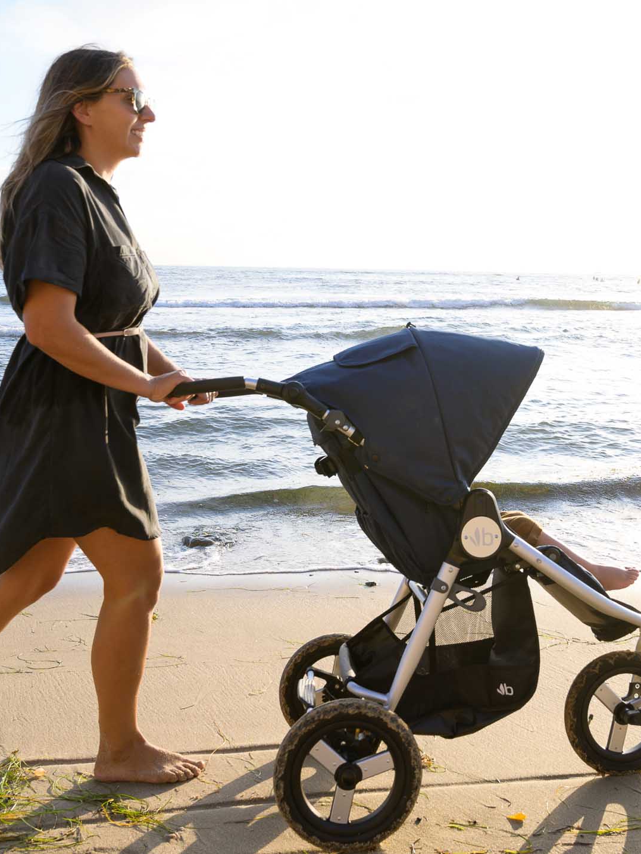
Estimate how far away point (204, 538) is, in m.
5.211
